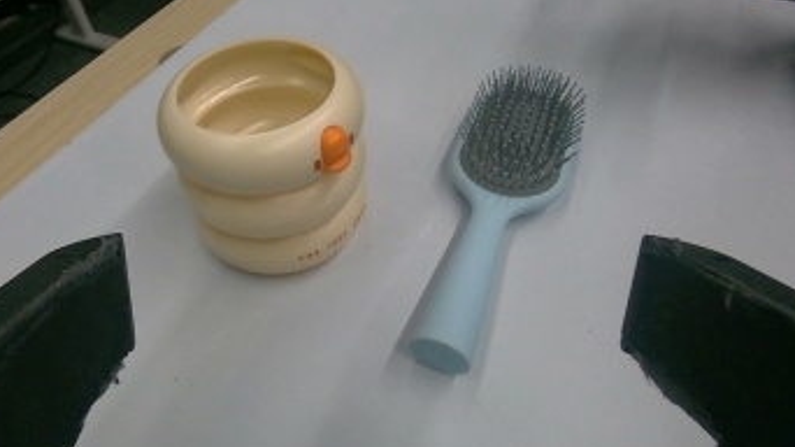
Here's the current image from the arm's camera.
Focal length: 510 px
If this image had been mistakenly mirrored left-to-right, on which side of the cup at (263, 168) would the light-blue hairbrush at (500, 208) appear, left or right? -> left
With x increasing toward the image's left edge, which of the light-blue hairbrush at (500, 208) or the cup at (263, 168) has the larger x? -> the cup
